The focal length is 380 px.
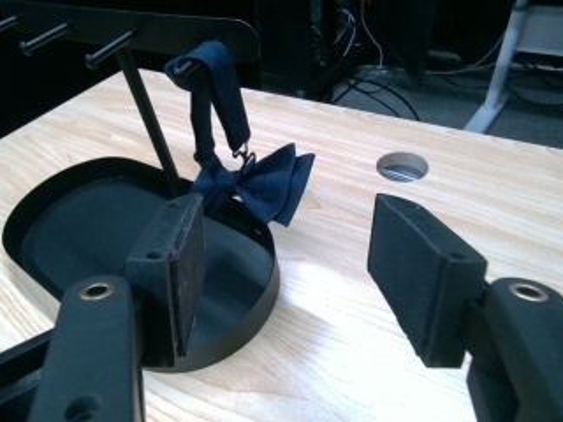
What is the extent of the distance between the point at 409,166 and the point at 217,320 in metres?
0.260

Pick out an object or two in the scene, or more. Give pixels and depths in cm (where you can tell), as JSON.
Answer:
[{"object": "black peg rack", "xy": [129, 30], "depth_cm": 24.1}, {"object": "dark blue bow tie", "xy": [257, 181]}, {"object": "black oval tray", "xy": [102, 229], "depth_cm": 37.4}]

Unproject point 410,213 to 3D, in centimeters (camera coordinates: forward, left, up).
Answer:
(9.1, -3.0, -0.1)

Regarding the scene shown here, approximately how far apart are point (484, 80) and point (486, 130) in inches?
16.00

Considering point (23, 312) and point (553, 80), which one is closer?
point (23, 312)

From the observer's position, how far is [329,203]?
1.204 feet

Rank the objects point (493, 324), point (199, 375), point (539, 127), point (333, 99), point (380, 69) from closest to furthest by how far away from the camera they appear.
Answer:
point (493, 324) < point (199, 375) < point (539, 127) < point (333, 99) < point (380, 69)

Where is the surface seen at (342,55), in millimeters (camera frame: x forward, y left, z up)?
(1805, -281, 728)

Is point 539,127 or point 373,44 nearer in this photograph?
point 539,127

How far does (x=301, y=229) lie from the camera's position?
34.6 cm

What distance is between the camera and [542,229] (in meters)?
0.317

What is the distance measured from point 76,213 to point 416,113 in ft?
4.912

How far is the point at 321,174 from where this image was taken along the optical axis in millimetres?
398

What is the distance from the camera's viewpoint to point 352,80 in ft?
6.101

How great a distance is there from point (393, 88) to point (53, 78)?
4.702 ft

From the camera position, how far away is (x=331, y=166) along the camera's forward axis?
407mm

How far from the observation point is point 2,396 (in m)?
0.058

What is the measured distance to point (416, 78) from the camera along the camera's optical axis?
1540 mm
